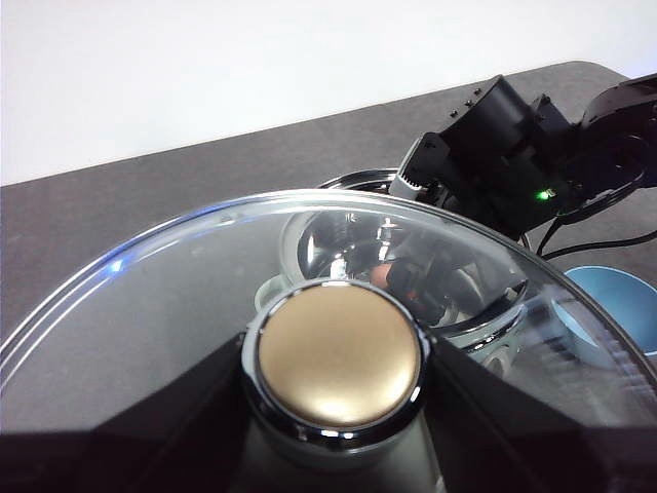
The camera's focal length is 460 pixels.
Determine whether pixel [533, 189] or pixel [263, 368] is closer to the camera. pixel [263, 368]
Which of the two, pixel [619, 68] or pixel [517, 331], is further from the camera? pixel [619, 68]
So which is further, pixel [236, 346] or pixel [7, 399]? pixel [7, 399]
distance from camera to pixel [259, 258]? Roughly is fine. roughly 185 mm
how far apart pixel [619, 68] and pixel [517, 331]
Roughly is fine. roughly 1285 mm
